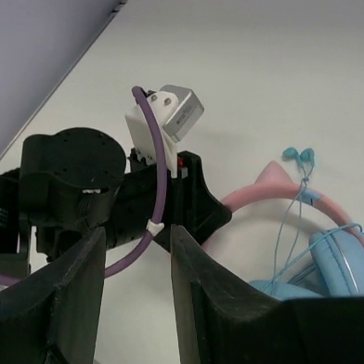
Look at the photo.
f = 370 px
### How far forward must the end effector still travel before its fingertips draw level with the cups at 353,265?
70 mm

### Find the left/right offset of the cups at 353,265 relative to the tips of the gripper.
Right by 181 mm

